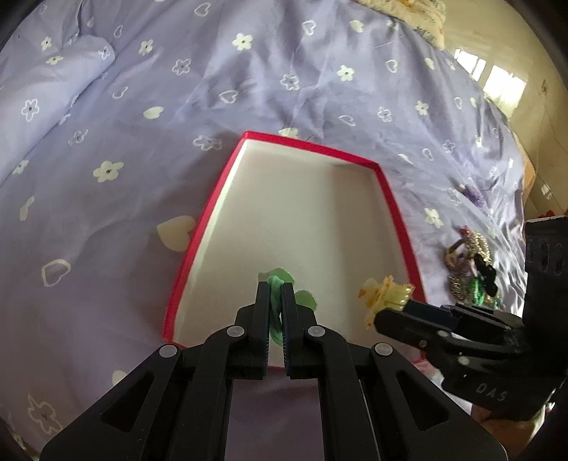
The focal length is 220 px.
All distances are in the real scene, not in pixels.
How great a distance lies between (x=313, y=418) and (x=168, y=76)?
1.843 feet

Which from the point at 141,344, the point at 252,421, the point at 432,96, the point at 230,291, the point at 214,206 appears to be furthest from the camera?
the point at 432,96

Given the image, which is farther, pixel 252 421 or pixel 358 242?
pixel 358 242

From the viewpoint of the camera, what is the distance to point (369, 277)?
204 millimetres

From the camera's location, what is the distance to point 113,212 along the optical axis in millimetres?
185

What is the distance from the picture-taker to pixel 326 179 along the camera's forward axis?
0.291m

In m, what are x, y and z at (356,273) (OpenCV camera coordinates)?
(0.082, 0.040, 0.206)

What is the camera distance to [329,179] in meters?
0.292

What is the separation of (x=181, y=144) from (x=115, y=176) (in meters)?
0.102

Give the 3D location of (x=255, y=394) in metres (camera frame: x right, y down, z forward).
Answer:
(-0.013, 0.108, 0.119)

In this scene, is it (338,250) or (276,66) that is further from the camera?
(276,66)

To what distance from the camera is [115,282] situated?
14.5cm

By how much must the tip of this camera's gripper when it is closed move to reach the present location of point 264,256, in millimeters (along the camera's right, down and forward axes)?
(-9, -14, 70)

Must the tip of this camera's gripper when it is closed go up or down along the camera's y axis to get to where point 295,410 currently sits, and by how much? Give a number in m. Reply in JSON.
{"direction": "down", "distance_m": 0.079}

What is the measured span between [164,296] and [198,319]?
1.30 inches

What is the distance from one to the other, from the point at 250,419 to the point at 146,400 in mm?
95

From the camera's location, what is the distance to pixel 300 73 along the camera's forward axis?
382mm

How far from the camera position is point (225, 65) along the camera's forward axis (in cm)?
34.6

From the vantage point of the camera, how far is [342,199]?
27.1cm

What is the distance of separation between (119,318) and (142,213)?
10.9 centimetres

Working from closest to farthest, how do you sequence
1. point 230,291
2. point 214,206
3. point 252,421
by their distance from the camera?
1. point 252,421
2. point 230,291
3. point 214,206

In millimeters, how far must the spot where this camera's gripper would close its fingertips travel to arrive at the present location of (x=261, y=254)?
73

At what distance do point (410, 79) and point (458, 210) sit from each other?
0.368 metres

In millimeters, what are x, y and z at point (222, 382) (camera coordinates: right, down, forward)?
(-15, 44, 52)

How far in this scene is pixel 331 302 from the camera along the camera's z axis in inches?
7.22

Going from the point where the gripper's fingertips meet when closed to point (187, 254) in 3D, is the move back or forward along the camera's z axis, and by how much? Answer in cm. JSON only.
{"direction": "forward", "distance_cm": 2.7}

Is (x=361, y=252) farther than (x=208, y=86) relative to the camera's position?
No
